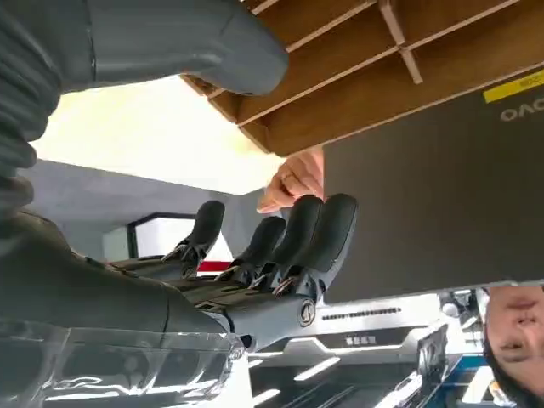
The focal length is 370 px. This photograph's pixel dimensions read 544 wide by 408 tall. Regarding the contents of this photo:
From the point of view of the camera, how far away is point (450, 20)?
16.1 centimetres

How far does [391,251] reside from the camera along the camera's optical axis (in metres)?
0.265

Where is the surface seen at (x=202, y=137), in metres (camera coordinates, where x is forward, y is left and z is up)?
(0.509, 0.095, 0.092)

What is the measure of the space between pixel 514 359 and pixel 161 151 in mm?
705

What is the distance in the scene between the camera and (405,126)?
29.8 centimetres

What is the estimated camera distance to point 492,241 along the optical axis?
0.228m

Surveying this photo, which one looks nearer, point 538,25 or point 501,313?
point 538,25

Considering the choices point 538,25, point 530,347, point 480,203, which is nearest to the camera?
point 538,25

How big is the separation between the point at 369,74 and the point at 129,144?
14.70 inches

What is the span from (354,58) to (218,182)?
1.830 feet

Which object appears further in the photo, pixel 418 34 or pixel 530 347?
pixel 530 347

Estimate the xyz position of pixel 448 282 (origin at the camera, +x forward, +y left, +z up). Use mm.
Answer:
(234, -115, -51)

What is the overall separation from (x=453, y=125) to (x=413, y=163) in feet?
0.134

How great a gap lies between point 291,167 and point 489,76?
13.99 inches

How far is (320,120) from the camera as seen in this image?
0.222m

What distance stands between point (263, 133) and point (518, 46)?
144 mm

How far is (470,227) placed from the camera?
0.786ft

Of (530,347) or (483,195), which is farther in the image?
(530,347)

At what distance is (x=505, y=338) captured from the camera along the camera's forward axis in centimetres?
66.2

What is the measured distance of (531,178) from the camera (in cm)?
22.9

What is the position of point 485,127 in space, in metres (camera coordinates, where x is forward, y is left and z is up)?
(0.260, -0.154, 0.056)

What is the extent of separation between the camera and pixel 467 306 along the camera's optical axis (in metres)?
1.942

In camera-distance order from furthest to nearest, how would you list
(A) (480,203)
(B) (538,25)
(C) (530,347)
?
(C) (530,347) > (A) (480,203) > (B) (538,25)
